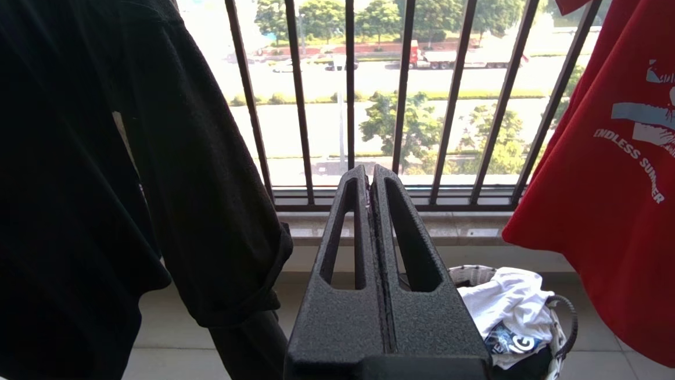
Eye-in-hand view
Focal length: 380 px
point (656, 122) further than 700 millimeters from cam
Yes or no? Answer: No
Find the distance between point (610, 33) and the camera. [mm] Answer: Roughly 410 millimeters
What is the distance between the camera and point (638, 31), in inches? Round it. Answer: Roughly 15 inches
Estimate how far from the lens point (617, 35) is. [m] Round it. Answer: Roughly 0.41 meters
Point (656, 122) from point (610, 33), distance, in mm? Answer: Roughly 109 millimeters
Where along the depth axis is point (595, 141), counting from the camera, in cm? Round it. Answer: Roughly 45 centimeters
